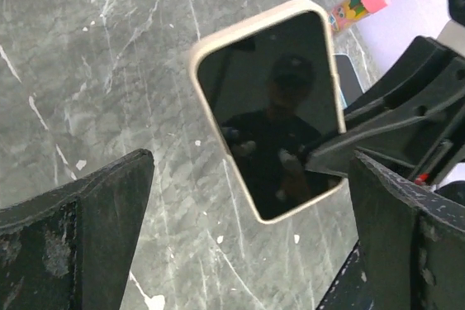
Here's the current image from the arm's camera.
Please estimate how far the beige case @ (263, 21) lies ahead of the gripper tips along its pointing axis. Round it. Answer in a sentence.
Depth-wise, along the approach, the beige case @ (263, 21) lies in front of the fingers by 6 cm.
pointing line of jaws within 4.1 cm of the beige case @ (263, 21)
Yes
Report fingertip-to-phone @ (263, 75) range. Round it. Answer in a sentence.
The phone @ (263, 75) is located 5 cm from the end effector's fingertips.
